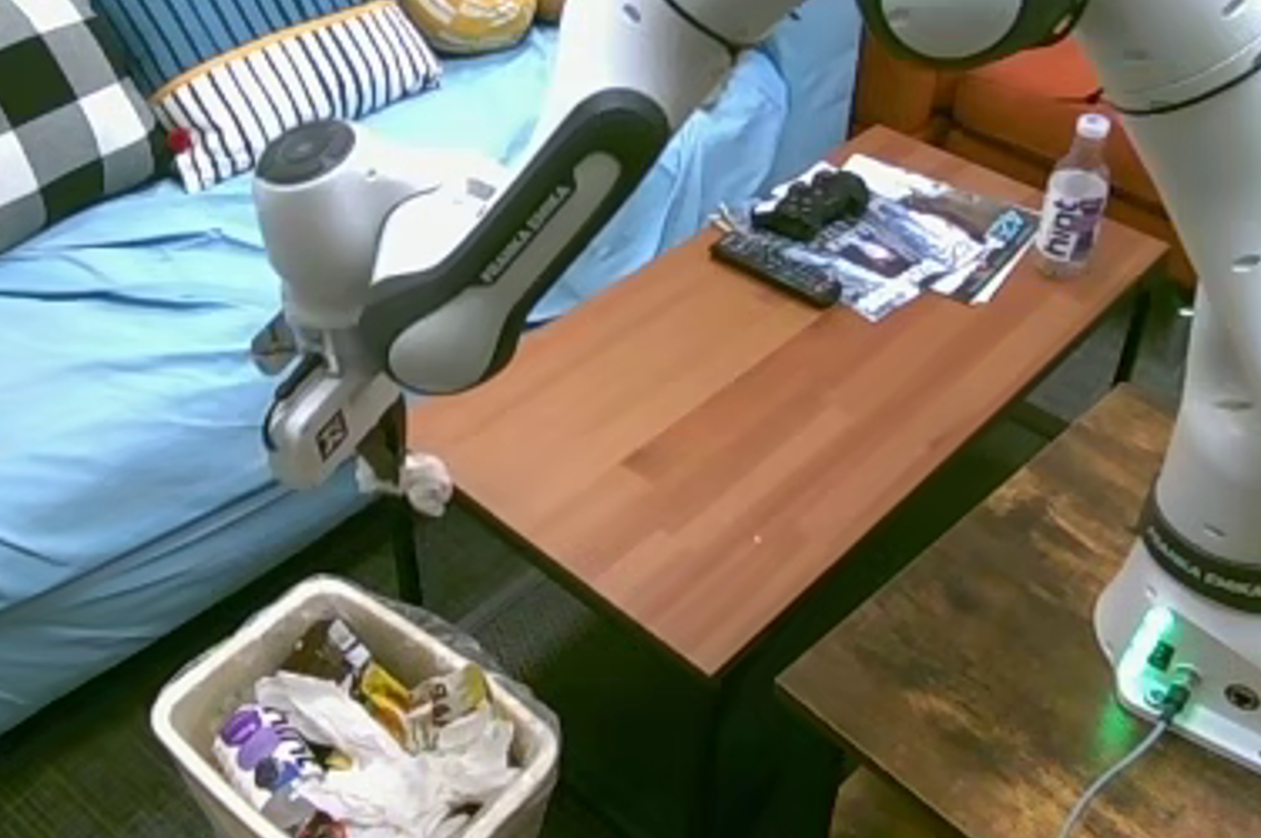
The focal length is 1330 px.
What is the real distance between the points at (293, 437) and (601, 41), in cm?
37.6
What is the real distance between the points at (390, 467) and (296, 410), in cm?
15.9
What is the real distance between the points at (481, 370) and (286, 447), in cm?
19.2
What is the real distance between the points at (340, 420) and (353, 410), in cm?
1.5
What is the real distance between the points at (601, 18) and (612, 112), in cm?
5.7
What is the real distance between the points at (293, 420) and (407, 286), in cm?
18.3
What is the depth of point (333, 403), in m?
0.96
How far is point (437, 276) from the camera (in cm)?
81.3
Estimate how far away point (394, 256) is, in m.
0.86
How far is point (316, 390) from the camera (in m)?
0.95
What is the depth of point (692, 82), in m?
0.78
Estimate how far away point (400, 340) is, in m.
0.83
